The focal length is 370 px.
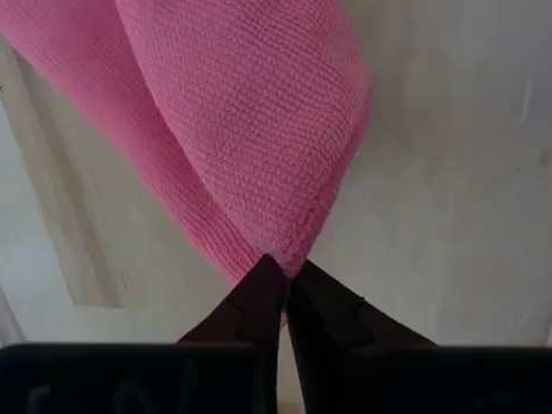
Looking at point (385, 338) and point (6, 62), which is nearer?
point (385, 338)

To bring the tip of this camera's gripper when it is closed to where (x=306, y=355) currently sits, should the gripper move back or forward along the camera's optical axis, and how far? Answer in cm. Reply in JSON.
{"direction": "back", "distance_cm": 2.6}

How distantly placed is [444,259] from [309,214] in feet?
0.276

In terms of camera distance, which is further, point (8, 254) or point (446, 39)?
point (8, 254)

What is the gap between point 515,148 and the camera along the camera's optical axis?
140mm

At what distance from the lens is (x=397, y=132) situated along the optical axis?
0.466ft

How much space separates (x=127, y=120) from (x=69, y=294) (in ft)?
0.381

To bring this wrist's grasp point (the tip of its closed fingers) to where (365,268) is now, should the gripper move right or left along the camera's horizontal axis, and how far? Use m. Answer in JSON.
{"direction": "right", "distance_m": 0.035}

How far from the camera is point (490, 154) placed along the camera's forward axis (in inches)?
5.57

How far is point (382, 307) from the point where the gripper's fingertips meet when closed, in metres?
0.082

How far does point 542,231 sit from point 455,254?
32 millimetres

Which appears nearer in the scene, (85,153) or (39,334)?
(85,153)

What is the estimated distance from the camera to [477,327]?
0.565ft

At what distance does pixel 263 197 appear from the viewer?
11.0 centimetres

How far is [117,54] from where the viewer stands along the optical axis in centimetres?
12.8

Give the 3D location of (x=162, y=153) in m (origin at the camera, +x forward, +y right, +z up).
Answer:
(0.127, -0.039, 0.019)

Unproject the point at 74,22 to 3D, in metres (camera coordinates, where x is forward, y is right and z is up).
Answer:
(0.127, -0.071, 0.065)

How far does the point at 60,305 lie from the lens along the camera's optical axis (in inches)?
7.73

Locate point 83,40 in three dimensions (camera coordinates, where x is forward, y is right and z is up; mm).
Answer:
(127, -68, 59)

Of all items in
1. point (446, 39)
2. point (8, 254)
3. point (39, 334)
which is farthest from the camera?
point (39, 334)

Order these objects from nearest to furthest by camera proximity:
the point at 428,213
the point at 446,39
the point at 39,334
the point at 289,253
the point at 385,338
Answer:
the point at 385,338 < the point at 289,253 < the point at 446,39 < the point at 428,213 < the point at 39,334

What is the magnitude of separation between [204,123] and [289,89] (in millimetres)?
28

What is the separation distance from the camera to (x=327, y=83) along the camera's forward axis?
11.0 centimetres

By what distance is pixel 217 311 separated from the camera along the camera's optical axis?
7.0cm

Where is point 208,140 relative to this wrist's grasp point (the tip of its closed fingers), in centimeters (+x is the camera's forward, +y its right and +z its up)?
(0.5, -2.5, 4.1)

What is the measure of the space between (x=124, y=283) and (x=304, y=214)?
0.399 ft

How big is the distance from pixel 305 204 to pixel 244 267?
3.0 centimetres
